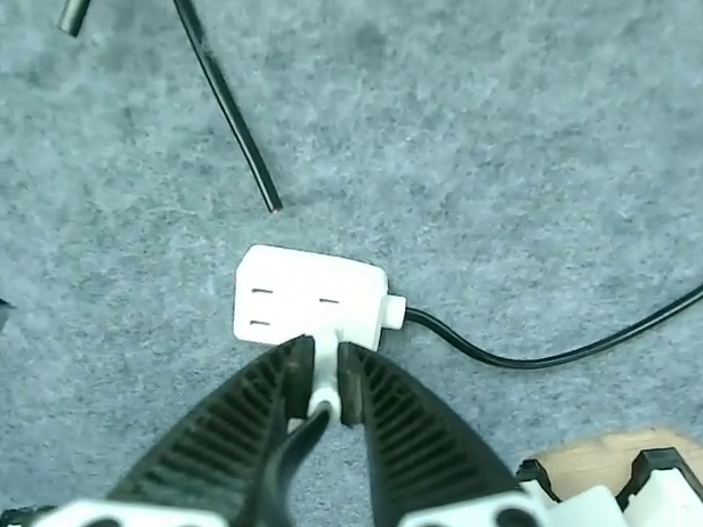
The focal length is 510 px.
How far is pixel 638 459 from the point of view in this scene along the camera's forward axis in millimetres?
206

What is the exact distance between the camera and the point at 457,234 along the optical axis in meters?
0.173

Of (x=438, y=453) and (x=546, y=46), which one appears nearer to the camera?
(x=438, y=453)

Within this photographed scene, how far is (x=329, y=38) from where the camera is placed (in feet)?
0.499

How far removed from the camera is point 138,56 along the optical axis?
159 millimetres

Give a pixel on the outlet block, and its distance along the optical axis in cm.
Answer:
(310, 296), 16.5 cm

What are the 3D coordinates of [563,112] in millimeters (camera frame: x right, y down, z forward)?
(64, -46, 156)

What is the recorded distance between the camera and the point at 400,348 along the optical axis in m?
0.190

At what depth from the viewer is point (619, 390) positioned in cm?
19.1

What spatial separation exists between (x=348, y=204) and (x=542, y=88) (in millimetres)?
69

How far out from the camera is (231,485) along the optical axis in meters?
0.083

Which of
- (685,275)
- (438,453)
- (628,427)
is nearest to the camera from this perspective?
(438,453)

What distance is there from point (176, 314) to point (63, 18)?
0.100m

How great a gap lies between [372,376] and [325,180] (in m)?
0.076

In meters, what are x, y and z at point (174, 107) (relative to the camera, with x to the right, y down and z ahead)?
(-0.056, -0.049, 0.164)

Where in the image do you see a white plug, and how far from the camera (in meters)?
(322, 395), 0.118 meters

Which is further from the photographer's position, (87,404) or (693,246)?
(87,404)

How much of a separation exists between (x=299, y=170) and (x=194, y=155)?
3.4cm

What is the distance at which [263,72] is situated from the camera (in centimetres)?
15.7
